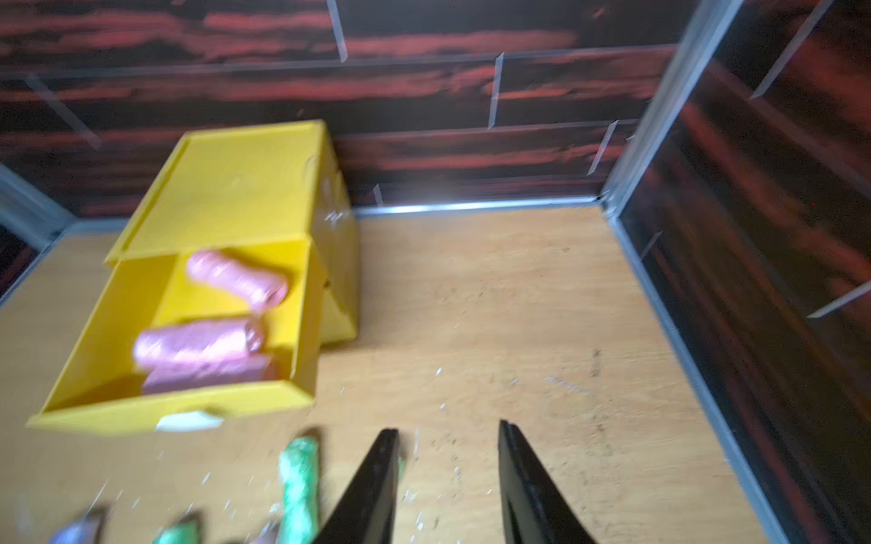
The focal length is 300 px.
the green plastic roll at (297, 459) target offset from the gripper tips:
Left by 170 mm, down by 258 mm, forward by 163 mm
the pink roll at (261, 286) distance along gripper axis:
210 mm
lateral correction for the pink roll at (261, 286):
Left
